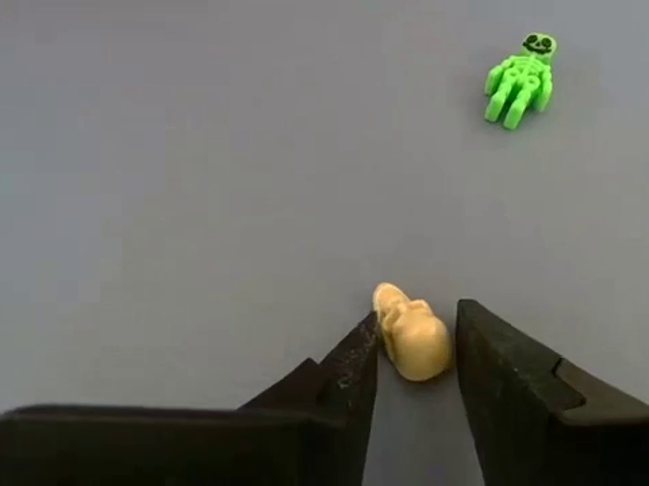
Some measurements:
To fit around the green skeleton trinket at (521, 81), the fingers should spread 1.9 centimeters.
The real-world distance between the cream skull-shaped trinket at (413, 339) and the green skeleton trinket at (521, 81) is approximately 8.9 centimeters.
